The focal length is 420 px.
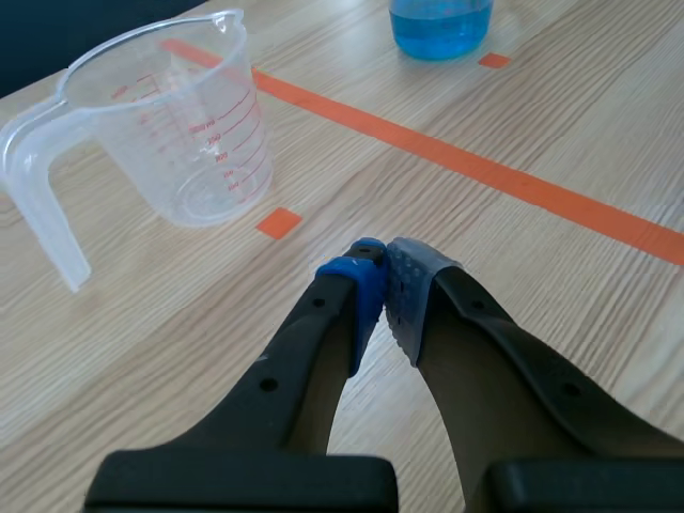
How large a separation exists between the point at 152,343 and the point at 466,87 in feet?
0.876

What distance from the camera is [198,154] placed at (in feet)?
0.677

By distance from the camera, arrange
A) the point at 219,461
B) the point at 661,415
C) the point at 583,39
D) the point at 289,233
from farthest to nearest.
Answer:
the point at 583,39
the point at 289,233
the point at 661,415
the point at 219,461

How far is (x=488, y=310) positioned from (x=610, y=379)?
91 mm

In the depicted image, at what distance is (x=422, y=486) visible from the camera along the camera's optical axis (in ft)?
0.473

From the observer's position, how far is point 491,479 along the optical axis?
0.175ft

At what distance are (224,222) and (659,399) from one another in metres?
0.223

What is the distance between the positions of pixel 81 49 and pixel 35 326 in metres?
0.463

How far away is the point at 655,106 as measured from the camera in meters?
0.256

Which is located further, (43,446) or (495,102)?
(495,102)

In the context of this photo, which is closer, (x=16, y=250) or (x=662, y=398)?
(x=662, y=398)

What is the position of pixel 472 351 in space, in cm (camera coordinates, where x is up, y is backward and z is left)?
(-2.0, -9.8, -3.0)

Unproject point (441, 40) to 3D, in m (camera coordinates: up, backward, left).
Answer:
(0.170, -0.316, -0.073)

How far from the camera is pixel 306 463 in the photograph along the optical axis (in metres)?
0.052

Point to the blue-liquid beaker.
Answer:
(440, 26)

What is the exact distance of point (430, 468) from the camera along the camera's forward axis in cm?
14.8

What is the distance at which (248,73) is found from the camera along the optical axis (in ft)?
0.685

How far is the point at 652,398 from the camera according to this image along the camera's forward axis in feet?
0.495
